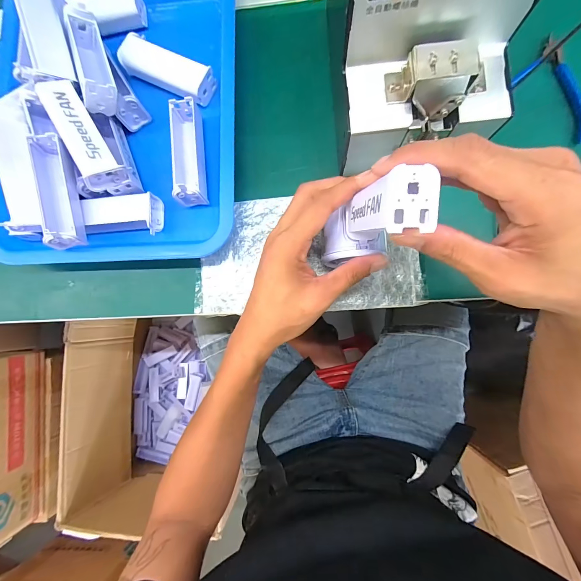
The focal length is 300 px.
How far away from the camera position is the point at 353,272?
9.55 inches

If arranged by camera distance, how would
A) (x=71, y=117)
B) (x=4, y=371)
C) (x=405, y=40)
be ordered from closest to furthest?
(x=405, y=40) < (x=71, y=117) < (x=4, y=371)

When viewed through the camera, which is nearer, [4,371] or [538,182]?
[538,182]

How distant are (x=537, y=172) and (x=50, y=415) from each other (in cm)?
97.7

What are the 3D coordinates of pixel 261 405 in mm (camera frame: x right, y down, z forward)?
(-42, 170, 437)

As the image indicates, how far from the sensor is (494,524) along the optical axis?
71.1cm

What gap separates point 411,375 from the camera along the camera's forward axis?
1.587ft

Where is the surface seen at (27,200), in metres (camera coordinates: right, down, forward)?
(-0.272, -0.093, 0.305)

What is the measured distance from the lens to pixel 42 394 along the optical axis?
2.315 ft

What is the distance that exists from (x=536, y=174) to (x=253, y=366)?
221 millimetres

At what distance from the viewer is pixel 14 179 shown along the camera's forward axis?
0.299 meters

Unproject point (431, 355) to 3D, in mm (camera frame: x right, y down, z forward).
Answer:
(232, 107, 486)

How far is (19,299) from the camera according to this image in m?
0.331

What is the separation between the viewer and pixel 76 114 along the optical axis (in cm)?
27.8

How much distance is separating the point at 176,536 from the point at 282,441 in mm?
181

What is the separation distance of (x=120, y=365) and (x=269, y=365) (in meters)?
0.511

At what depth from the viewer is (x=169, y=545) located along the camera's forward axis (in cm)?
27.0

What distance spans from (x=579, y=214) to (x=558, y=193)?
1.6 cm

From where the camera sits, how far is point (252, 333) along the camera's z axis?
25.0cm

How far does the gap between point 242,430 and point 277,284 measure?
0.581 ft

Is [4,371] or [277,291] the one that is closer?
[277,291]

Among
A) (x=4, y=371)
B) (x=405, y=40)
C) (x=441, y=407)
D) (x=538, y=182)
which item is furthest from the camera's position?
(x=4, y=371)

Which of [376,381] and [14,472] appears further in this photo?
[14,472]
